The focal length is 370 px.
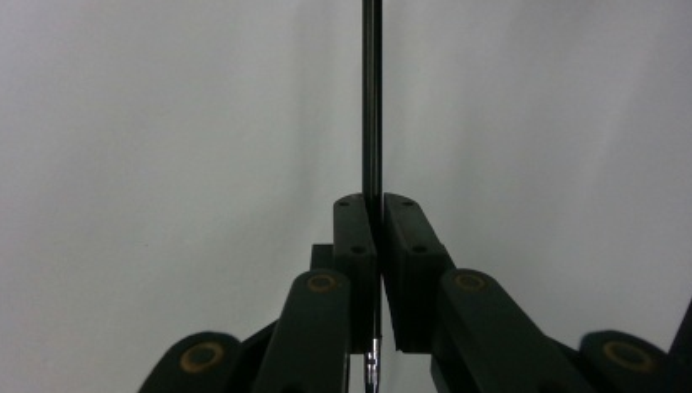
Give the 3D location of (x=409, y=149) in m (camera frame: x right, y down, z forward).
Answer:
(0.024, -0.018, 0.139)

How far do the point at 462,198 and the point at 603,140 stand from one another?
0.204ft

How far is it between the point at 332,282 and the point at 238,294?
0.076 m

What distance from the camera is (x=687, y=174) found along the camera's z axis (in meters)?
0.146

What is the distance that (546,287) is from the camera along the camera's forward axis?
141 millimetres

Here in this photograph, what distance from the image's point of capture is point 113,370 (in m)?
0.129

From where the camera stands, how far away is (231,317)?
0.132 meters

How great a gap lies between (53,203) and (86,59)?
2.10 inches

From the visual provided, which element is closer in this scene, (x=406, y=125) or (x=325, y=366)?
(x=325, y=366)

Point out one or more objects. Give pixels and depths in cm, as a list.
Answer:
- rod [371, 98]: 9.2 cm

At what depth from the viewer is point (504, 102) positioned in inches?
5.58

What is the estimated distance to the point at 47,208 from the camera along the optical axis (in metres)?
0.129

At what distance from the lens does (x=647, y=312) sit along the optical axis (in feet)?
0.469

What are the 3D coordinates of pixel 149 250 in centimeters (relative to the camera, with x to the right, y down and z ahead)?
(-7.1, 2.0, 13.1)

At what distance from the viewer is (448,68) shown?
141 millimetres

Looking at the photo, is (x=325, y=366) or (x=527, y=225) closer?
(x=325, y=366)

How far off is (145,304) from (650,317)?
193 millimetres

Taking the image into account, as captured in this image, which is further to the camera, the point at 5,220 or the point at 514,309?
the point at 5,220
